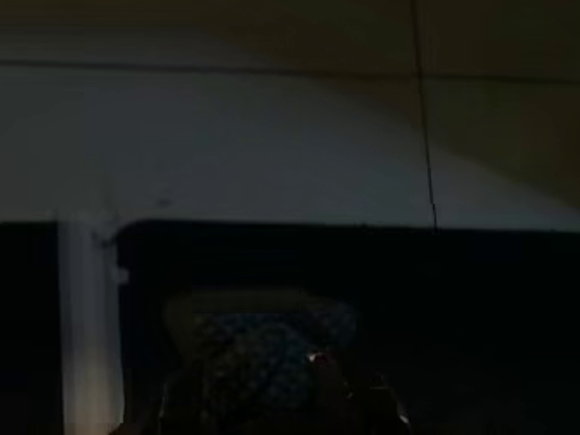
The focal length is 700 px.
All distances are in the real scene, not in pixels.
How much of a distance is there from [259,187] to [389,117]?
0.187 metres

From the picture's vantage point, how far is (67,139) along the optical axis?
0.741 meters

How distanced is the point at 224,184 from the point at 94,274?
0.176m

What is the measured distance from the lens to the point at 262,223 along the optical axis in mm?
768

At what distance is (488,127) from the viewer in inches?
34.86

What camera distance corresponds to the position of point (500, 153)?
879mm

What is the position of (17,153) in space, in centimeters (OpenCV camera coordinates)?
(-29.0, -6.9, 72.1)

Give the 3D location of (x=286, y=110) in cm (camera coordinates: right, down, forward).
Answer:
(-0.5, -12.2, 82.6)

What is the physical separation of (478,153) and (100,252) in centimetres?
46.3

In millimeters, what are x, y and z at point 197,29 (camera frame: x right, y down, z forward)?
(-110, -219, 832)

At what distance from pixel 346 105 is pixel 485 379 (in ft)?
1.143

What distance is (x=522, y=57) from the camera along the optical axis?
3.039ft

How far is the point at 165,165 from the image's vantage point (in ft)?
2.494

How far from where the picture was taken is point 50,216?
0.707 m

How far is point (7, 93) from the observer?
0.742m

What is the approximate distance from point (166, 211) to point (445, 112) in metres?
0.364

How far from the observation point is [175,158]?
76.6cm

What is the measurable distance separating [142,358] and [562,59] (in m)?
0.643
